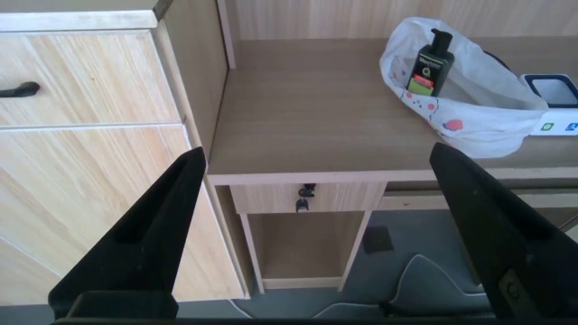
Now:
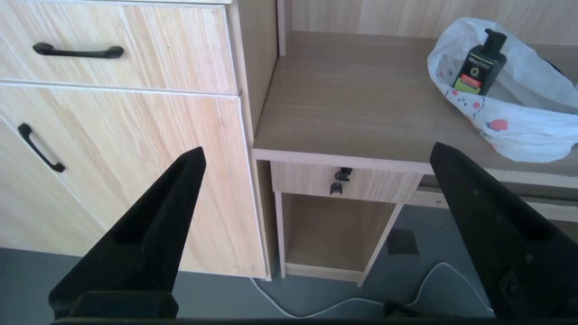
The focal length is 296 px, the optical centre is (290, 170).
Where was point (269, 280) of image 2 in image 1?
[248, 298]
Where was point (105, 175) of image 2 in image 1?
[46, 219]
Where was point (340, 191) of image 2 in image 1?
[306, 207]
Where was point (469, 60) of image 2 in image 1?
[419, 60]
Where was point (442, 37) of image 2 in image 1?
[391, 38]
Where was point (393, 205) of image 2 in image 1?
[362, 212]
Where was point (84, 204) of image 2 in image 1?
[27, 252]
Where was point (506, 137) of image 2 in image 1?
[462, 136]
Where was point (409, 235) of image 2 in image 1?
[383, 231]
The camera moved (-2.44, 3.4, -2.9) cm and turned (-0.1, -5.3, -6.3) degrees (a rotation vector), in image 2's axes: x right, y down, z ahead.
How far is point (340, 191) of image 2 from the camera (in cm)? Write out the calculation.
In image 1: (306, 207)
Lens distortion: small
With the camera's turn undone = (306, 207) rotated by (0.1, 5.3, 6.3) degrees = (329, 210)
Disparity in y = 210 - 191 = 19 px
Pixels from centre = 210 - 170 = 40 px
Depth = (focal length * move down - pixels from centre * move ahead) / disparity = (296 * 3.4 - 40 * (-2.9)) / 19 = (1006.4 - (-116)) / 19 = 1122.4 / 19 = 59.1 cm
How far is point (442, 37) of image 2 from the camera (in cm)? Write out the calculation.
In image 1: (391, 38)
Lens distortion: small
With the camera's turn undone = (391, 38) rotated by (0.1, 5.3, 6.3) degrees = (437, 46)
Disparity in y = 46 - 37 = 9 px, too small to triangulate
Depth ≈ 65.0 cm
